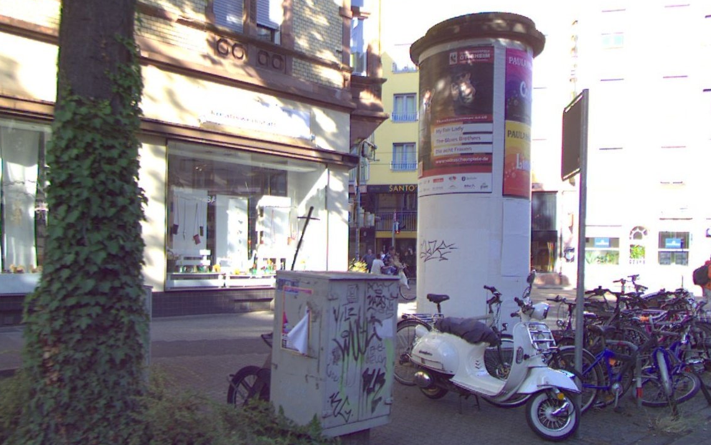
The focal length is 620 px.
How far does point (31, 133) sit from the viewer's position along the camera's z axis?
9.90 meters

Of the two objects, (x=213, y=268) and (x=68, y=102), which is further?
(x=213, y=268)

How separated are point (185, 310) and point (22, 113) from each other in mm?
4281

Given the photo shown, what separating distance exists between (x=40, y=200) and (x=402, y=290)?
7.68 m

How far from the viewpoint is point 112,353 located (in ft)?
19.2

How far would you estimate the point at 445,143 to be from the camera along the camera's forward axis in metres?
7.66

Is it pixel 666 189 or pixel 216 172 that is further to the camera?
pixel 666 189

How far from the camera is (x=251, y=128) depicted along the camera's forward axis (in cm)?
1256

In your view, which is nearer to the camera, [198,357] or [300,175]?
[198,357]

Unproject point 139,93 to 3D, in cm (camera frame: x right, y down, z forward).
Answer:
(-119, -68, 335)

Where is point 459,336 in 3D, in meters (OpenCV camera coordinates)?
(0.97, 1.04, 5.95)

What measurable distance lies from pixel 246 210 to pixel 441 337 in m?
10.2

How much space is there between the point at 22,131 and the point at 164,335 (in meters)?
4.14

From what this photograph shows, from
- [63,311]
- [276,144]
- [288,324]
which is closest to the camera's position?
[63,311]

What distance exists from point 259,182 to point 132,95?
1527 cm

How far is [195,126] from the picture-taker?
37.3 feet

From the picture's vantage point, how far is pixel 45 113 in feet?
30.7

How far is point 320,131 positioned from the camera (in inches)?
549

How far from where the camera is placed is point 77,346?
637 centimetres

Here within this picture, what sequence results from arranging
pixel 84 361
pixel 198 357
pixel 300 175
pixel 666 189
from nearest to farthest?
pixel 84 361 < pixel 198 357 < pixel 300 175 < pixel 666 189

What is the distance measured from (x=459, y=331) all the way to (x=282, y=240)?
853 centimetres

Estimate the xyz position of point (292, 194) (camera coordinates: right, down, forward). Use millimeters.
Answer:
(-1512, -646, 14662)

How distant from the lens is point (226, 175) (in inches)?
697
